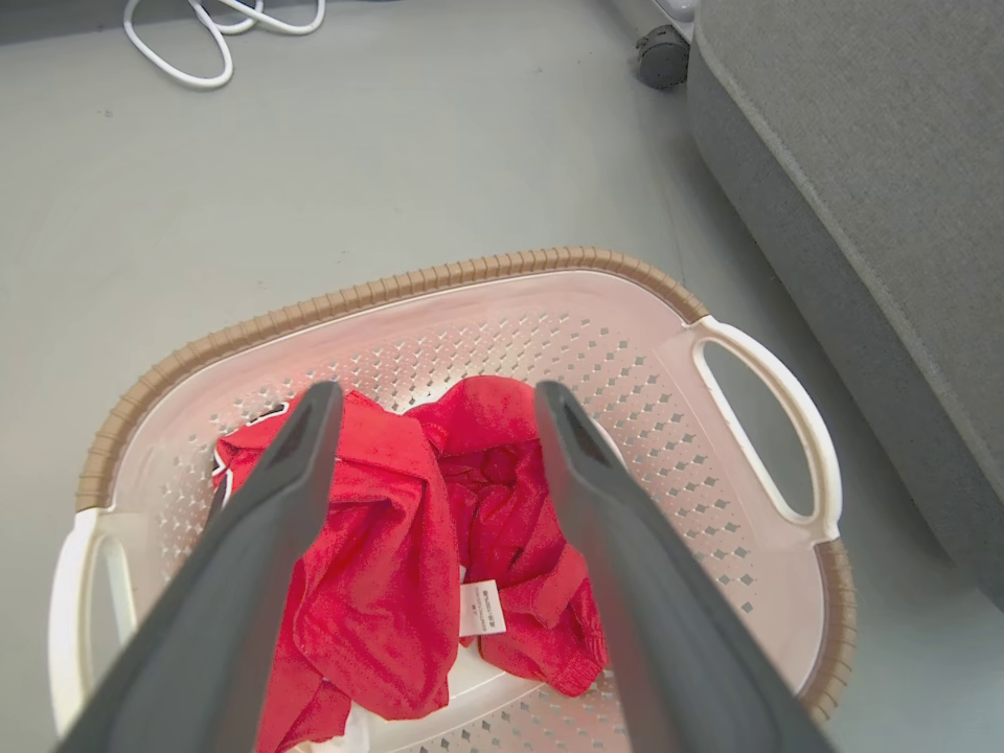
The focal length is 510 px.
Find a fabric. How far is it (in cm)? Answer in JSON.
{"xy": [477, 421], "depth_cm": 28.9}
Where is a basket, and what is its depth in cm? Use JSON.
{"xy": [565, 315], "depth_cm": 29.0}
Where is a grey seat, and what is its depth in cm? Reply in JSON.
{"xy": [909, 123], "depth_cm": 28.5}
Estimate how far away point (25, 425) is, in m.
0.33
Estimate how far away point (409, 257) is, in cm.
42.9
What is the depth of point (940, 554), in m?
0.39
